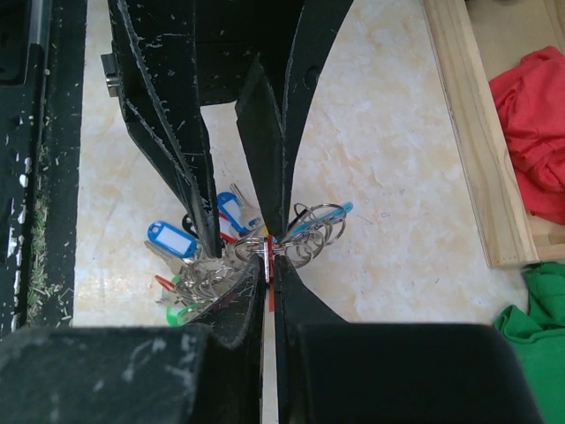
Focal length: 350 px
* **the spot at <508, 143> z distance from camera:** 0.393 m
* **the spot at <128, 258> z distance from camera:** 0.314 m
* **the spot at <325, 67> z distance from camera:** 0.416 m
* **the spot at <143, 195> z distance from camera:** 0.332 m
